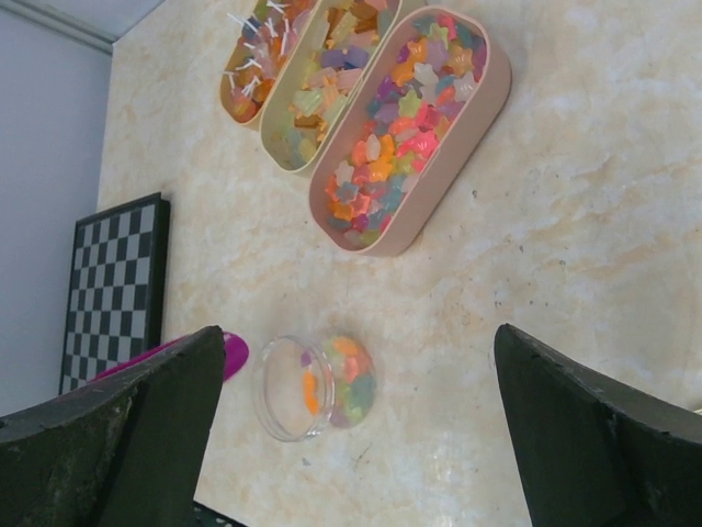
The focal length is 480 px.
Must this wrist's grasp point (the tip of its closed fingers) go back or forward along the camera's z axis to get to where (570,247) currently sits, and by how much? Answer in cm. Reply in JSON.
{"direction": "forward", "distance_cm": 14.8}

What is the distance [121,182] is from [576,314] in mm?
735

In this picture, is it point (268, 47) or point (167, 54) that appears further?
point (167, 54)

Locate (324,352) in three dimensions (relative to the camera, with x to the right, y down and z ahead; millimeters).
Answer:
(-20, 70, 372)

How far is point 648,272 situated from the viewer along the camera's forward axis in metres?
0.265

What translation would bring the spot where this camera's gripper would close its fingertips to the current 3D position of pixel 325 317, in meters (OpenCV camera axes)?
(-0.026, 0.028, 0.288)

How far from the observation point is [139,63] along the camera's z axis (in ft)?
2.608

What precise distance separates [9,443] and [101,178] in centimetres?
89.5

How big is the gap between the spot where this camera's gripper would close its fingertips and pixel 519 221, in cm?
21.3

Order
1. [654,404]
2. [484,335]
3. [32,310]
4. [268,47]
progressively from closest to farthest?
[654,404] < [484,335] < [268,47] < [32,310]

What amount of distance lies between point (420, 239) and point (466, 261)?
4.6 cm

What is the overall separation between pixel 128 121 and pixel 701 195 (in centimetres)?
80.3

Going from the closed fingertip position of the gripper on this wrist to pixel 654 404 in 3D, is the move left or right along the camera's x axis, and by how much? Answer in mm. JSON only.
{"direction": "right", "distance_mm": 53}

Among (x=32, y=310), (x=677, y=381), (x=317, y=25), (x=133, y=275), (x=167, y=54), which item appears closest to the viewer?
(x=677, y=381)

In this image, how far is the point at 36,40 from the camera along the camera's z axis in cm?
84.1

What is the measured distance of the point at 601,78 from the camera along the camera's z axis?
0.296m

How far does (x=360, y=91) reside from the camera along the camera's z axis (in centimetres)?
38.0

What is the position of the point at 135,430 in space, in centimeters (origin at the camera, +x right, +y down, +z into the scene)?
(-4.1, 3.2, 9.1)

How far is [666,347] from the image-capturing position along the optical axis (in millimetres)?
255

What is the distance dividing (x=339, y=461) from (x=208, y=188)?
36.8cm

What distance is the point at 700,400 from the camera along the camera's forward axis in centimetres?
24.2

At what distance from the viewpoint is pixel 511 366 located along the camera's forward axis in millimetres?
128

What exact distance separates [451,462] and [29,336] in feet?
2.512

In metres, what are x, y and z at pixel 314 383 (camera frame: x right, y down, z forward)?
(-0.027, 0.091, 0.362)

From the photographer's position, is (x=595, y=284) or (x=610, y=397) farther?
(x=595, y=284)

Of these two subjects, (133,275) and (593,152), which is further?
(133,275)

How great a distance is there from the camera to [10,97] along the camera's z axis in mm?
806
